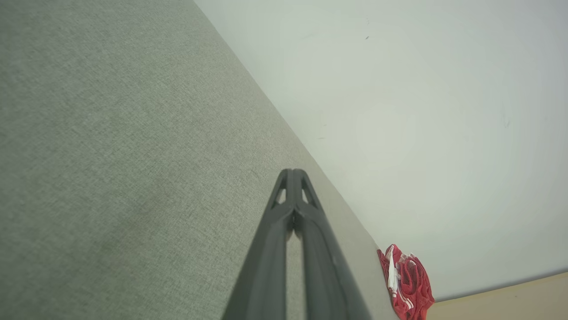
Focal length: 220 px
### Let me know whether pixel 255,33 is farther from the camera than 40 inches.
no

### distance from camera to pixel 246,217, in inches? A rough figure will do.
Maybe 8 inches.

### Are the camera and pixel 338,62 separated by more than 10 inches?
yes

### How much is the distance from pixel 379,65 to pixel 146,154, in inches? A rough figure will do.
Approximately 22 inches.

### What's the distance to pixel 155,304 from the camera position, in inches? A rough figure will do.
It's about 5 inches away.

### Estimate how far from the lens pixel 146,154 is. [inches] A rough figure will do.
6 inches.

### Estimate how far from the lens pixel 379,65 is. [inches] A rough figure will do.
Roughly 22 inches.

